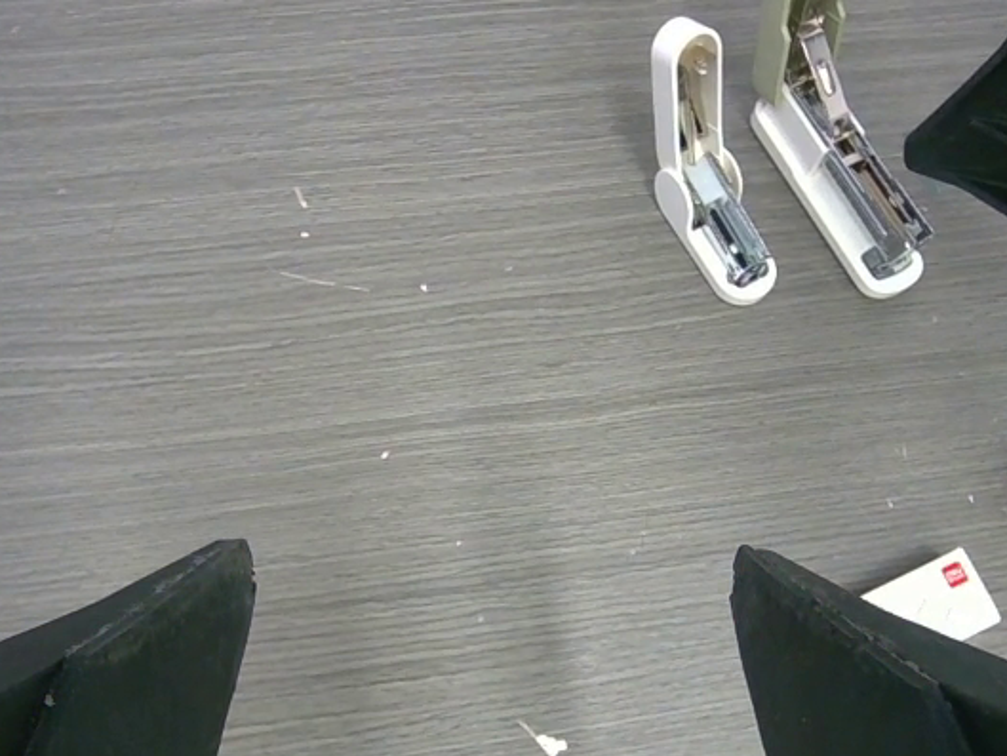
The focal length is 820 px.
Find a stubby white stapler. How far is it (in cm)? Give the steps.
Position in the image: (697, 179)
Edges: (658, 174), (734, 156)
Size in pixels = sqrt((734 - 658)^2 + (174 - 156)^2) = 78 px
True size ≈ 3.2 cm
Distance from the camera = focal length * true size / size in pixels = 820 * 3.2 / 78 = 33.6 cm
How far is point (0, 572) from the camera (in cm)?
30.9
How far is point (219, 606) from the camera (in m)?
0.131
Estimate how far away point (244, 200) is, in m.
0.348
